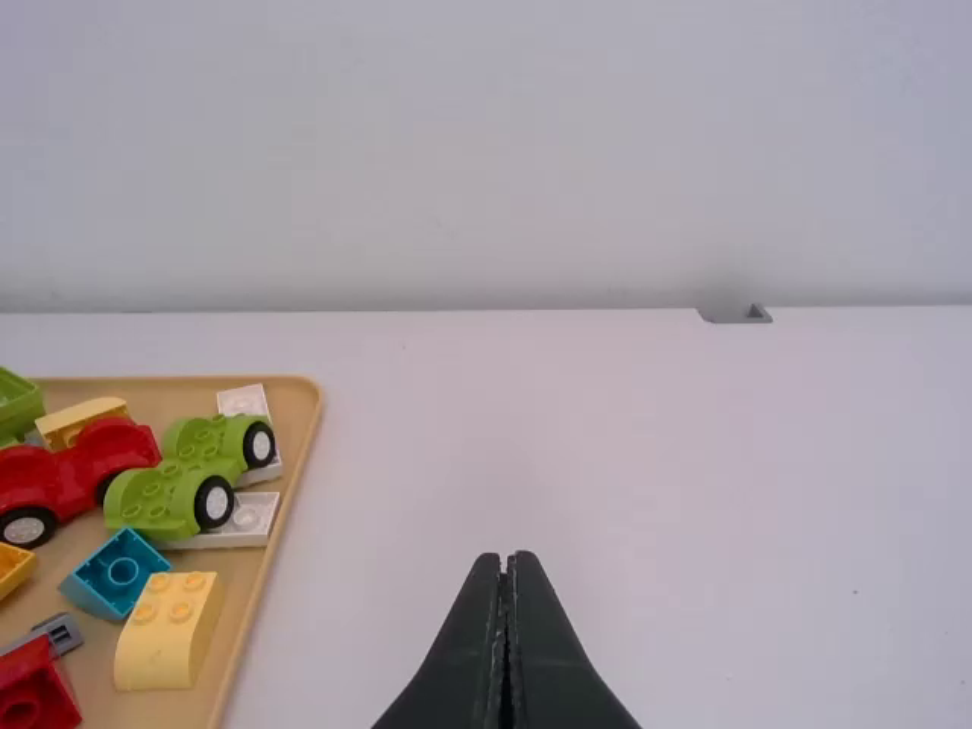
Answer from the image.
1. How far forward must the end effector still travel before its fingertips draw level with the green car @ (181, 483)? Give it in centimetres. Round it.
18 cm
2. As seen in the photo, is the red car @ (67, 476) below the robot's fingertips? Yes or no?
No
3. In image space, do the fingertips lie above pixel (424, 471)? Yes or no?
No
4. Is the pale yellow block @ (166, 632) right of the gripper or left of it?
Left
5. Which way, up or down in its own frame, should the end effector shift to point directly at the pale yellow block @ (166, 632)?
Down
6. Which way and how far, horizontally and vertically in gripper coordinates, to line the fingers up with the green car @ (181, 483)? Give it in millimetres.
Left: 167 mm; down: 116 mm
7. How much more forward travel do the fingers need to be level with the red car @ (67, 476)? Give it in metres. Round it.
0.21 m
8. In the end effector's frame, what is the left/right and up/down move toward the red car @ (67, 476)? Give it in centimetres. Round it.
Left: 25 cm; down: 13 cm
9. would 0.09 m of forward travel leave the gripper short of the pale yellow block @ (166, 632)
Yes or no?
Yes
